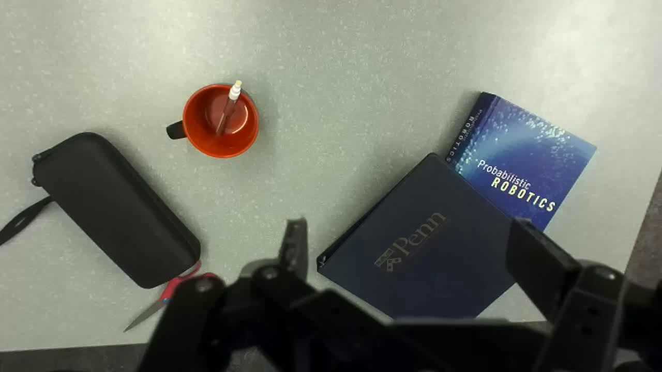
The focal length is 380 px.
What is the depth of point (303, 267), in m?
0.141
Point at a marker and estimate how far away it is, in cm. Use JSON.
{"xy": [227, 110], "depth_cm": 47.0}
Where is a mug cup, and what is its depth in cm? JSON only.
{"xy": [202, 135], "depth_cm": 50.1}
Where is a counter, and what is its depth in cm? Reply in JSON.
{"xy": [331, 93], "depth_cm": 54.6}
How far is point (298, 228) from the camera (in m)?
0.149
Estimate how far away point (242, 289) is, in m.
0.116
